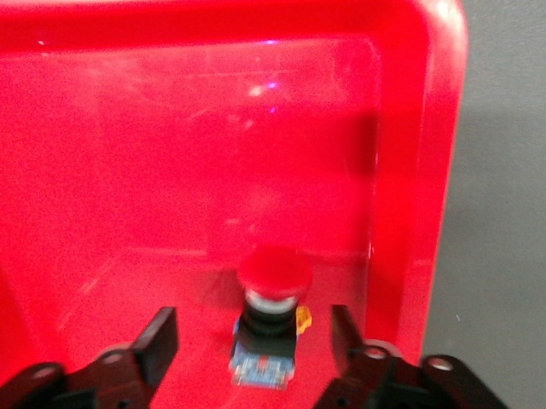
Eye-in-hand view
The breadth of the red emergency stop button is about 1.5 in.
